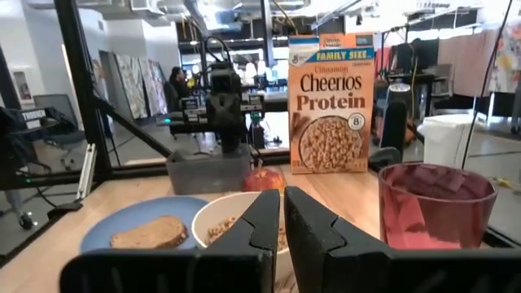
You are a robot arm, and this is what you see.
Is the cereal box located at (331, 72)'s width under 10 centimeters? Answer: no
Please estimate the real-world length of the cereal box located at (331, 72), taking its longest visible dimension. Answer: 33.2 centimeters
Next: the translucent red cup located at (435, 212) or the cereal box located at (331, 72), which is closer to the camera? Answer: the translucent red cup
